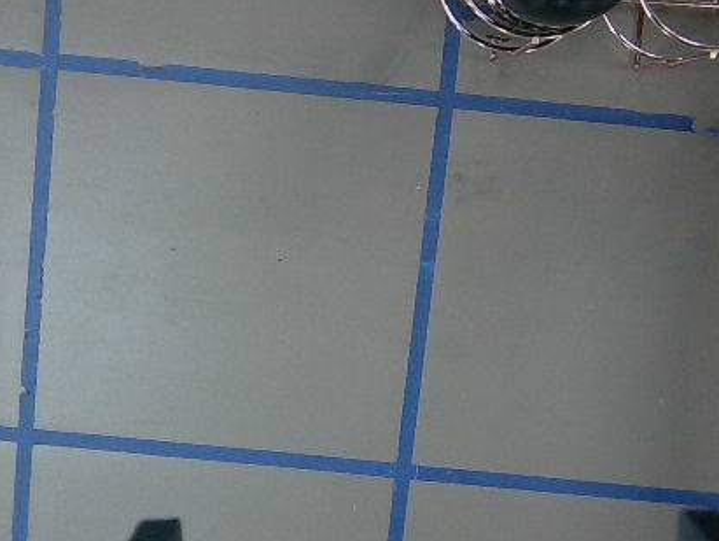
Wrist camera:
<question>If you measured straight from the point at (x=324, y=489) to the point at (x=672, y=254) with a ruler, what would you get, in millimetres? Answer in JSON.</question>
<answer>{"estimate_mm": 269}</answer>
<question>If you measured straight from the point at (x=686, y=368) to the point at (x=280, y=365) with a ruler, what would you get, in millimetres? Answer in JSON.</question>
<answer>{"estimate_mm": 260}</answer>
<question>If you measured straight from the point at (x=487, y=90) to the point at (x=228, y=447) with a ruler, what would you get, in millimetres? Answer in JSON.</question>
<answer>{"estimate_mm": 281}</answer>
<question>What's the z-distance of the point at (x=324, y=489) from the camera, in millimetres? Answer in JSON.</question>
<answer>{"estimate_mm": 534}</answer>
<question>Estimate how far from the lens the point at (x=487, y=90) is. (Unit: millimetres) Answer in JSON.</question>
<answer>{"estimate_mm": 491}</answer>
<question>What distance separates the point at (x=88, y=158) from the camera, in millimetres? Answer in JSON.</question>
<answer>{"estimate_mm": 501}</answer>
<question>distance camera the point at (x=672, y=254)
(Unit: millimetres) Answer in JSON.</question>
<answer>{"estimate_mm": 507}</answer>
